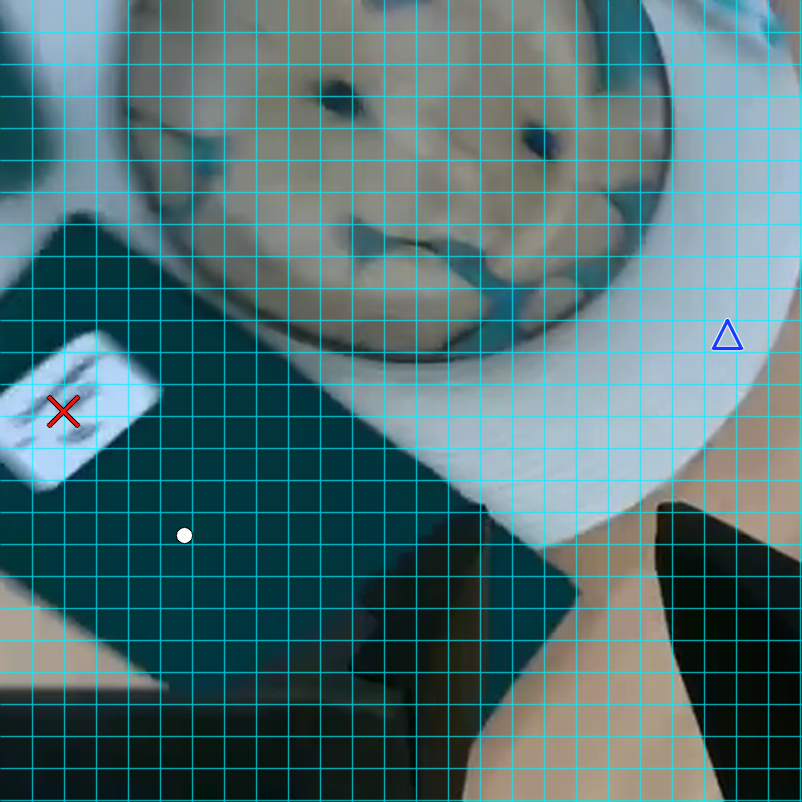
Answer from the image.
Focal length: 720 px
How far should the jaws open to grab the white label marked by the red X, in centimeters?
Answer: It's about 3.8 cm across.
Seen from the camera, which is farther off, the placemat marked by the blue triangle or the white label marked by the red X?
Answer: My answer is the placemat.
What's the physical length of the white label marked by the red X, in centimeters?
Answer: Maybe 5.6 cm.
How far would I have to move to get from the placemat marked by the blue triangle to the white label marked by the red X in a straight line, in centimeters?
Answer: 26.7 cm or so.
